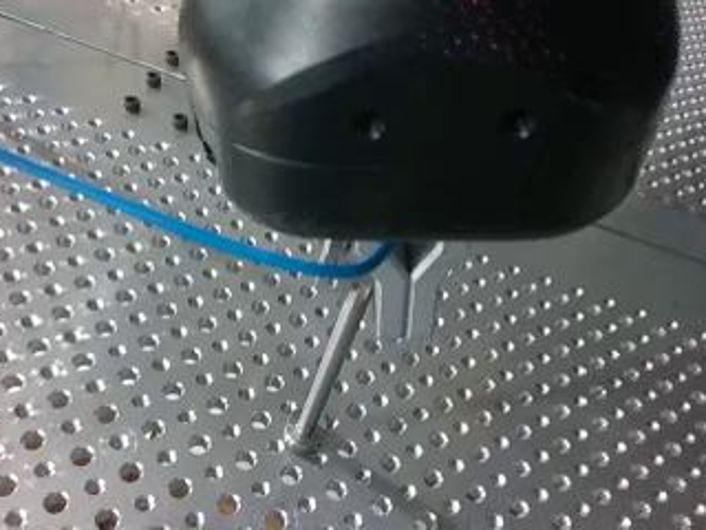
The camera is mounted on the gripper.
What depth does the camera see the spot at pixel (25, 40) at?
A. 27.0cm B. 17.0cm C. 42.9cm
C. 42.9cm
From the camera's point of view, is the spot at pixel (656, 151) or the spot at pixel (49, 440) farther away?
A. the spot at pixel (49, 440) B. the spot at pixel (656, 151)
B. the spot at pixel (656, 151)
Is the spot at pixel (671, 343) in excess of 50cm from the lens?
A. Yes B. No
B. No
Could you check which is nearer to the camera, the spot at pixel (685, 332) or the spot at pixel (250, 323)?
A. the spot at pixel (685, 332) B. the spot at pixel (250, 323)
B. the spot at pixel (250, 323)
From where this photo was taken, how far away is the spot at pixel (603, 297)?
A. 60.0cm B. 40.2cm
B. 40.2cm
